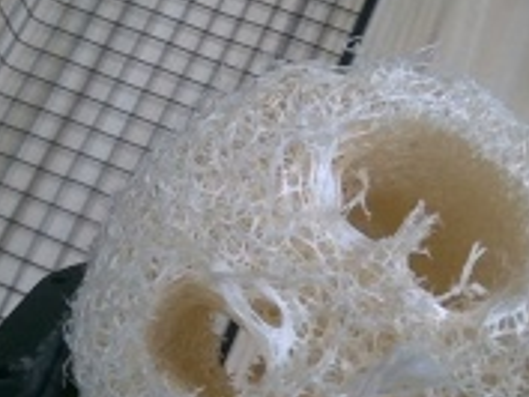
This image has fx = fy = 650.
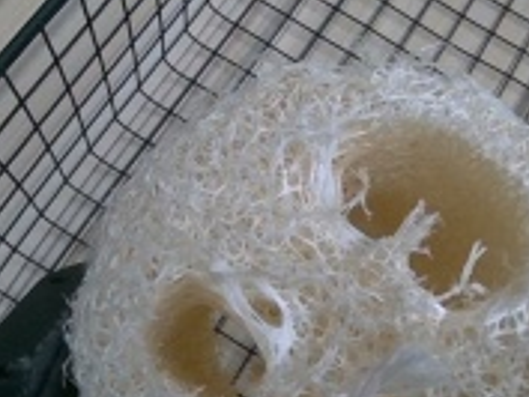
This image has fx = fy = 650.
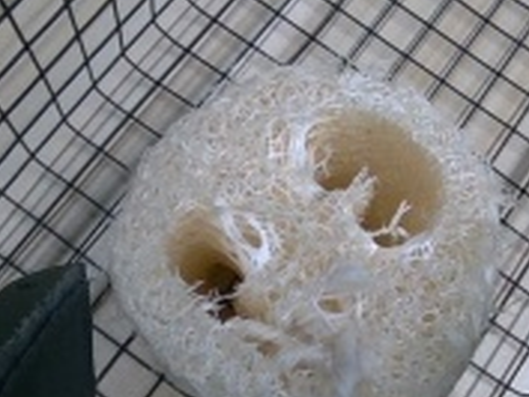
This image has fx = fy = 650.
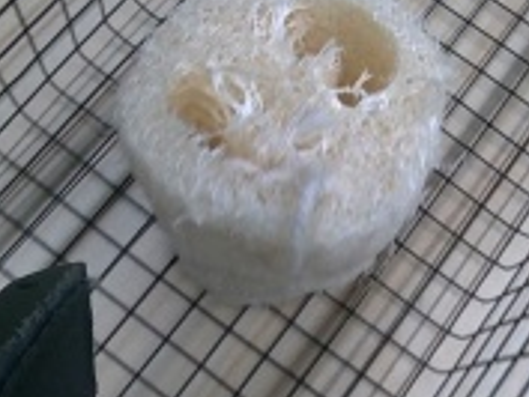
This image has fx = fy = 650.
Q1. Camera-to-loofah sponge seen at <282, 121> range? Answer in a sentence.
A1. The camera is 4.6 inches from the loofah sponge seen at <282, 121>.

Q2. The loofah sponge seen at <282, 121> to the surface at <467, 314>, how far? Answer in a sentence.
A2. It comes to 4.3 inches.

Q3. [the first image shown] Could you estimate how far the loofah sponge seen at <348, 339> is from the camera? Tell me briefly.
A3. 2.5 inches, roughly.

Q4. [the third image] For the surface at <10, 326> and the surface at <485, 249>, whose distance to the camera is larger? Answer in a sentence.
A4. The farther one is the surface at <485, 249>.

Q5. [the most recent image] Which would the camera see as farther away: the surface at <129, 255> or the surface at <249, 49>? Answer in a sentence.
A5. The surface at <129, 255> is the more distant one.

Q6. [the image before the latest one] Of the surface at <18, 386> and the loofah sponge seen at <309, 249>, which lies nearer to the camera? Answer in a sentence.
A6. That's the surface at <18, 386>.

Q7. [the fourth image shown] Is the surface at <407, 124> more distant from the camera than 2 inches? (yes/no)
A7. yes

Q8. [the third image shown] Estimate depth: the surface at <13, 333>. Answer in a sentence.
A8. That's 2.9 inches.

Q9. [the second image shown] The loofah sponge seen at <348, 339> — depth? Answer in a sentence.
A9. Its depth is about 2.6 inches.

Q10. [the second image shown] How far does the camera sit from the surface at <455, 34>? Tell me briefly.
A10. 9.5 inches or so.

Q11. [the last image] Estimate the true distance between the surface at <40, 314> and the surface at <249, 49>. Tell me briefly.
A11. Somewhere around 2.6 inches.

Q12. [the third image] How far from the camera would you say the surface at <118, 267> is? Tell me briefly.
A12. Estimated at 3.8 inches.

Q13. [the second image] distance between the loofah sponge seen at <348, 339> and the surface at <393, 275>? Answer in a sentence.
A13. It comes to 0.3 inches.

